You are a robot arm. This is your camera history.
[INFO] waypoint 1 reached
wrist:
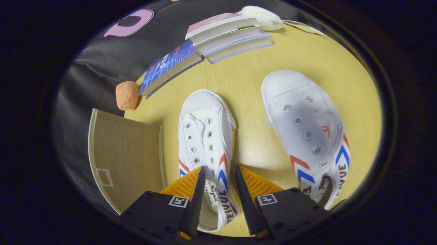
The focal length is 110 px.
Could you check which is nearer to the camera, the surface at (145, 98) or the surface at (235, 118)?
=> The surface at (235, 118).
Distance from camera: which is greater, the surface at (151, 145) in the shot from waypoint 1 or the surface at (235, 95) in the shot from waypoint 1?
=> The surface at (151, 145) in the shot from waypoint 1.
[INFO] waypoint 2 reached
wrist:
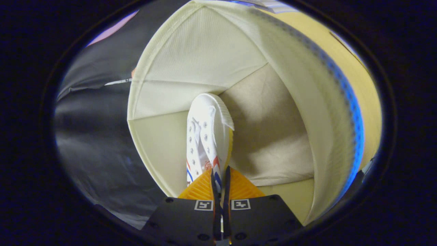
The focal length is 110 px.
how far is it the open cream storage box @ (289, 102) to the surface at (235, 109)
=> 10.4 centimetres.
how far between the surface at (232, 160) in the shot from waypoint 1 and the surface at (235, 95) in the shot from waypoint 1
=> 12.8 centimetres.
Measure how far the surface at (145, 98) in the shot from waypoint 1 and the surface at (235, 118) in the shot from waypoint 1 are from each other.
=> 38.9 centimetres.
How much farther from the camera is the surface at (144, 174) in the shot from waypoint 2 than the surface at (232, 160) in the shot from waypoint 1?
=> 20.2 centimetres.
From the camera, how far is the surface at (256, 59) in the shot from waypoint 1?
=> 18.6 centimetres.
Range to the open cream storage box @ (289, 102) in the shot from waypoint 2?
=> 15.6 centimetres.
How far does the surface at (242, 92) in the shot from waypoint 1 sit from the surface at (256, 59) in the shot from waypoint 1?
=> 10.1 centimetres.
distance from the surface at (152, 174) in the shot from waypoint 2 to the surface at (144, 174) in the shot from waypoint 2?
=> 36.9 centimetres.
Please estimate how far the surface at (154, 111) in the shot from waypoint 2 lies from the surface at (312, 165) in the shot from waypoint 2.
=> 31.1 centimetres.
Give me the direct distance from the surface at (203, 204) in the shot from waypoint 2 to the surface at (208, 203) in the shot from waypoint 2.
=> 0.4 centimetres.
